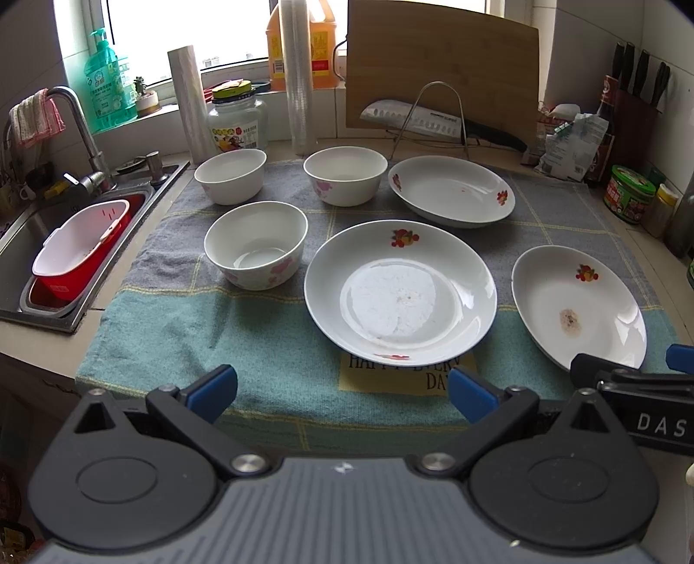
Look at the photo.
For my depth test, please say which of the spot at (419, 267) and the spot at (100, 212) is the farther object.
The spot at (100, 212)
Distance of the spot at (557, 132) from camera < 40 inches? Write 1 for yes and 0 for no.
1
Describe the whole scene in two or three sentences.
A kitchen counter is covered by a grey and teal cloth holding three white bowls and three white plates with small painted designs. A sink with a red and white basin is on the left, and a cutting board, a large knife and a knife block are towards the back and right. A black gripper with blue pads is in the foreground.
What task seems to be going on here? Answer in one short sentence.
Dishes seem to be getting sorted or arranged on a kitchen counter.
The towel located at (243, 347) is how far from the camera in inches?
11.0 inches
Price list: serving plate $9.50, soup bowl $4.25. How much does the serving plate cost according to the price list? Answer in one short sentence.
The serving plate costs $9.50.
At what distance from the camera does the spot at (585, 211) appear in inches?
17.1 inches
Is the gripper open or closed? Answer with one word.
Open
